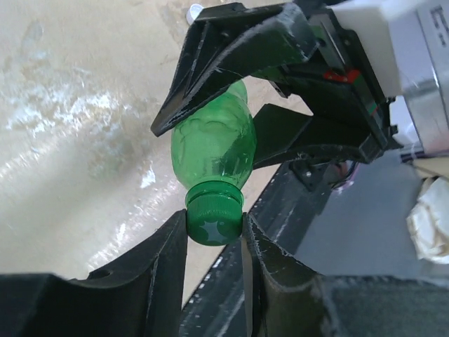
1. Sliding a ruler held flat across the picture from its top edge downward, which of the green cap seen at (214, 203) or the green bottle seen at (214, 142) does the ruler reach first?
The green bottle
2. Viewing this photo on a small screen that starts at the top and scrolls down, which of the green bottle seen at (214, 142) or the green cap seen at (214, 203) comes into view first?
The green bottle
